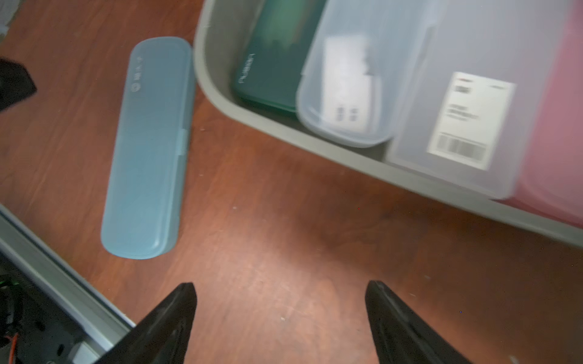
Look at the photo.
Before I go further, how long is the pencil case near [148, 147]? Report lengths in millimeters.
222 mm.

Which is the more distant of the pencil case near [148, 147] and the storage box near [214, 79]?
The pencil case.

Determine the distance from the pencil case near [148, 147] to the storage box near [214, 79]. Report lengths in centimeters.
11 cm.

